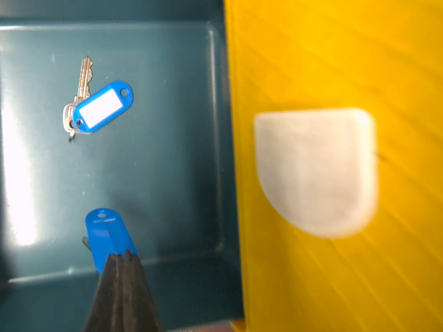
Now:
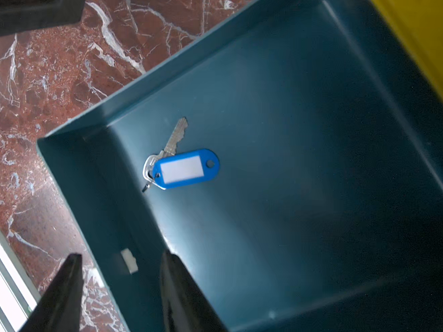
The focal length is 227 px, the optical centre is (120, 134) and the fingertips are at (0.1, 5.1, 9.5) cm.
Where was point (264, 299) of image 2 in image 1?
[70, 256]
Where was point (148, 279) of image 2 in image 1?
out of view
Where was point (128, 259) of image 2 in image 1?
out of view
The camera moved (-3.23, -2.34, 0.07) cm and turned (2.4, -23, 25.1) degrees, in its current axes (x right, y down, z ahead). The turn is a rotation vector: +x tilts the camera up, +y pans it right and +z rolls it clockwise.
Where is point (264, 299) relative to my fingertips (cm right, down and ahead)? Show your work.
Same point in image 1: (70, 256)
Lens distortion: small, but non-square pixels can throw off triangulation
Estimated depth ≈ 16.0 cm
Right of the camera ≈ 10.2 cm
Down from the camera ≈ 10.9 cm
From the fingertips = (right, down, depth) − fingertips = (10.2, 10.9, 16.0) − (0.1, 5.1, 9.5) = (10.1, 5.8, 6.5) cm
Between the fingers? no
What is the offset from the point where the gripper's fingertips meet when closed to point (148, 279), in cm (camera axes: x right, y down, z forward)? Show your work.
Same point in image 1: out of view, so can't triangulate
Estimated depth ≈ 16.7 cm
Right of the camera ≈ 2.1 cm
Down from the camera ≈ 10.0 cm
From the fingertips = (right, down, depth) − fingertips = (2.1, 10.0, 16.7) − (0.1, 5.1, 9.5) = (2.0, 4.9, 7.2) cm
Between the fingers? no
